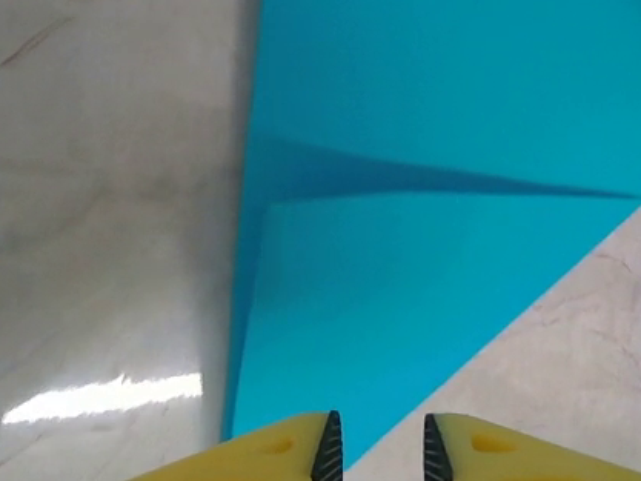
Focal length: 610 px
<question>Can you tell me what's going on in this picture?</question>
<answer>A blue sheet with a folded-over corner lies on a shiny, pale marbled surface, with the two yellow, black-tipped fingers of a gripper at the bottom edge.</answer>
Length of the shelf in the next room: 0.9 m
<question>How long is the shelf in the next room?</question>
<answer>The shelf in the next room is 0.9 m long.</answer>
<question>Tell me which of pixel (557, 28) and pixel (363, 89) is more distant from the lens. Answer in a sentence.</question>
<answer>Depth comparison of pixel (557, 28) and pixel (363, 89): the farther is pixel (557, 28).</answer>
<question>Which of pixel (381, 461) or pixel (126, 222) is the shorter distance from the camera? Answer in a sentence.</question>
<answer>From the camera's viewpoint, the closer of pixel (381, 461) and pixel (126, 222) is pixel (126, 222).</answer>
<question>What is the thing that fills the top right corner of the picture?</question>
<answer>It is a blue sheet that looks like paper.</answer>
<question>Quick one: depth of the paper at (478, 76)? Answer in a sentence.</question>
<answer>The camera sees the paper at (478, 76) at a depth of 14.5 cm.</answer>
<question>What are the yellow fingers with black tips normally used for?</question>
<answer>They are used for gripping and picking things up.</answer>
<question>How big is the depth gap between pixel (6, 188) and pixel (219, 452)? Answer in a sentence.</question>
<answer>Along the depth axis, pixel (6, 188) lies beyond pixel (219, 452) by 2.8 cm.</answer>
